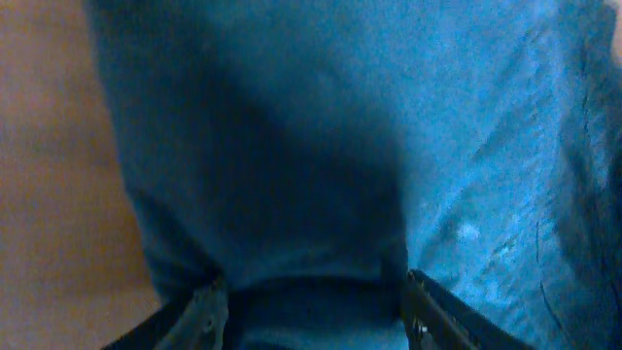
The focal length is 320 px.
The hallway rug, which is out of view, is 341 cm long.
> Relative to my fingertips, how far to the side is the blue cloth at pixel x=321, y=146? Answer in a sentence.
My estimate is 0.4 cm to the right.
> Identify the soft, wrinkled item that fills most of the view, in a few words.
A piece of blue fabric
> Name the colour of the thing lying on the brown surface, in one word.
Blue
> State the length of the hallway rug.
341 cm
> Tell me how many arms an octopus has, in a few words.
Eight arms
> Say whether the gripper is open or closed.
Open
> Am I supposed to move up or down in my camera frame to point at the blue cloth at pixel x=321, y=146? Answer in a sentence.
Head up to aim at the blue cloth at pixel x=321, y=146.
